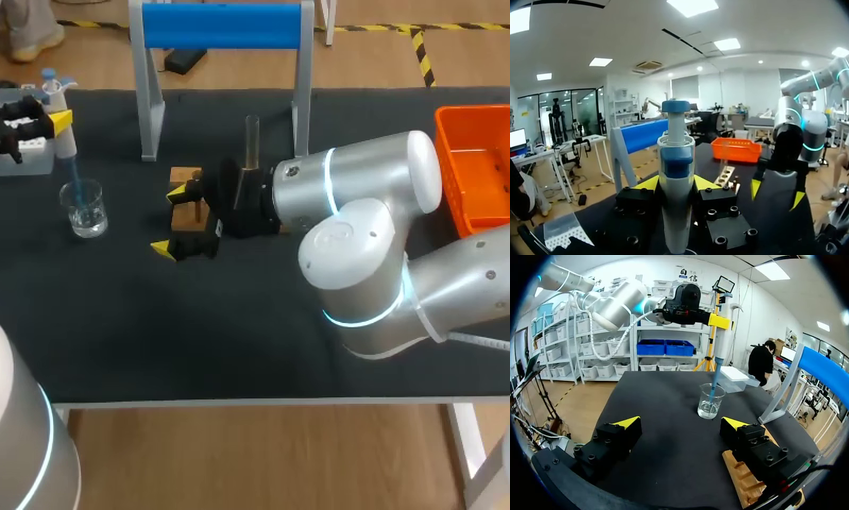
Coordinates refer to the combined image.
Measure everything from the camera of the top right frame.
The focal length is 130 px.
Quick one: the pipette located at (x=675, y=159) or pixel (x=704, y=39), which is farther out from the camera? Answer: pixel (x=704, y=39)
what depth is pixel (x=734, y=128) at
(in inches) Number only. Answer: 156.1
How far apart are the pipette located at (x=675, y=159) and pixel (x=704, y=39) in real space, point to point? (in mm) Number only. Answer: 3275
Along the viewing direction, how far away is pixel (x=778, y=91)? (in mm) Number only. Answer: 3915
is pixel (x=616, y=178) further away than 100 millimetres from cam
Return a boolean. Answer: True
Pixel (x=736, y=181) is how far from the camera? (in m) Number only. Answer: 0.389
